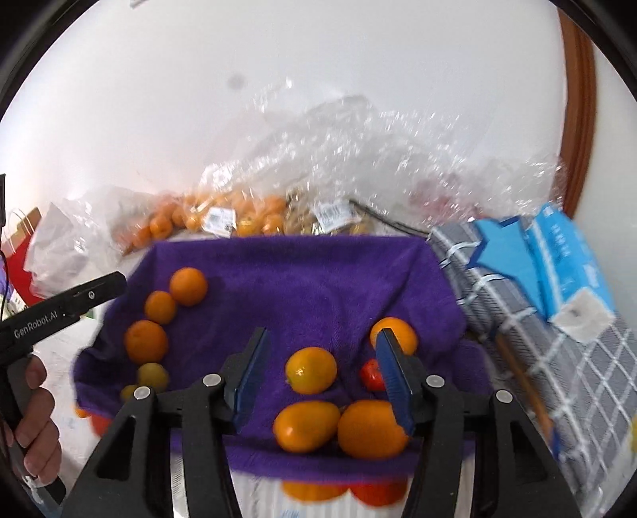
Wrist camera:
The image puts the yellow-orange citrus @ (311, 369) at a depth of 151 millimetres.
Taking the round orange @ (372, 428) as the reference, the purple towel @ (302, 287) is farther away by 127 millimetres.
In camera coordinates, the small red fruit @ (370, 375) has a depth of 154 millimetres.
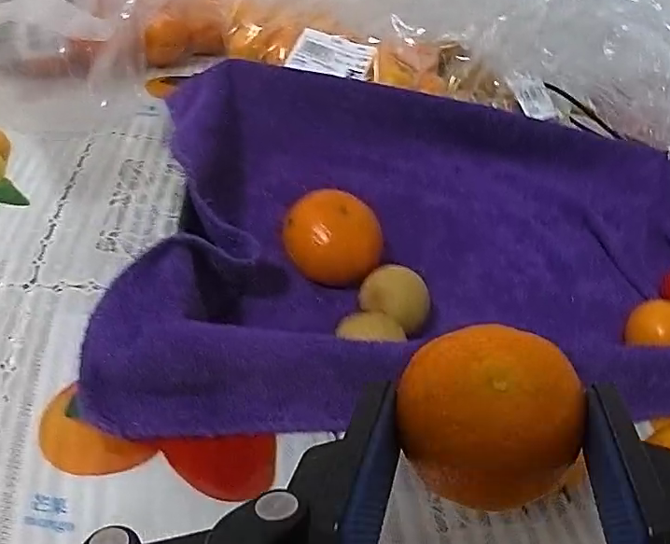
The image puts the purple-towel-lined tray @ (463, 192) at a depth of 325 millimetres.
Taking the surface at (101, 456) as the reference, the surface at (474, 259) is farther away by 110 millimetres.
In camera coordinates, the surface at (231, 244) has a depth of 217 millimetres.
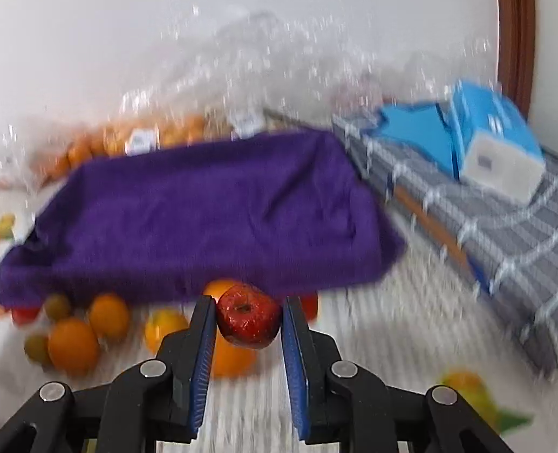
The image puts the loose oranges @ (75, 343) at a depth of 187 millimetres.
Taking the small red fruit @ (249, 315) as the reference, the surface at (144, 48) is farther away by 346 millimetres.
In camera coordinates, the surface at (100, 319) has a depth of 205 millimetres.
